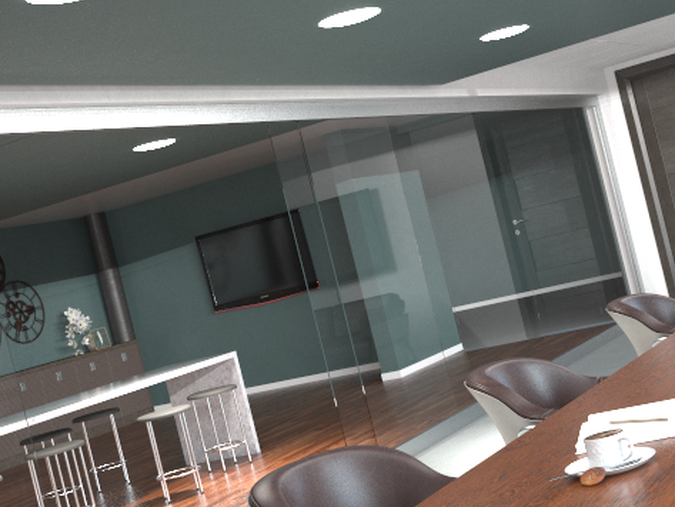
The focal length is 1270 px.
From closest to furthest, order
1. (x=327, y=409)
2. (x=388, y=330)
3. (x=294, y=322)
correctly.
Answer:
(x=388, y=330) → (x=327, y=409) → (x=294, y=322)

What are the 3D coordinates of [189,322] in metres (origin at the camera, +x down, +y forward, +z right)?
(0.72, 13.45, -1.56)

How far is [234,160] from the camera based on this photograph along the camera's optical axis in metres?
11.6

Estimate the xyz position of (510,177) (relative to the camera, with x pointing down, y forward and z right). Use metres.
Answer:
(-0.53, 8.82, 1.21)

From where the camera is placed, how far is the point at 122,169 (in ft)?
27.2

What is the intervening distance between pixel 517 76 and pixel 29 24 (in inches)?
226

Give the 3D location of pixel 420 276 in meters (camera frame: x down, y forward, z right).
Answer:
(0.13, 7.36, 0.48)

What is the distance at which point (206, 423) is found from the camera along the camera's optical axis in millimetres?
8706

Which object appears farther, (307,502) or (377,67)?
(377,67)

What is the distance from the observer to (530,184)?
359 inches

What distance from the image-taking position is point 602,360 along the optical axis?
28.8ft

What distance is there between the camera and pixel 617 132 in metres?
10.9

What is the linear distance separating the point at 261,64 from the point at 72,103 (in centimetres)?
91

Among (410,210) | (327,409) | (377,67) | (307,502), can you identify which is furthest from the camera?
(327,409)

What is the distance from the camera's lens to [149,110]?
551 cm

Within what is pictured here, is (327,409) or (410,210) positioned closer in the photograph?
(410,210)

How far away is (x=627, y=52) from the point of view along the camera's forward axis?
1004 centimetres

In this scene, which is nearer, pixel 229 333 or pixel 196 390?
pixel 196 390

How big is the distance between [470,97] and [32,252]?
20.3 ft

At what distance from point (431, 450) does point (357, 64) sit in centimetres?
215

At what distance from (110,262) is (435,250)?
22.2ft

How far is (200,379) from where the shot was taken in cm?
868

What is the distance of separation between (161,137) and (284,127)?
3.38 feet
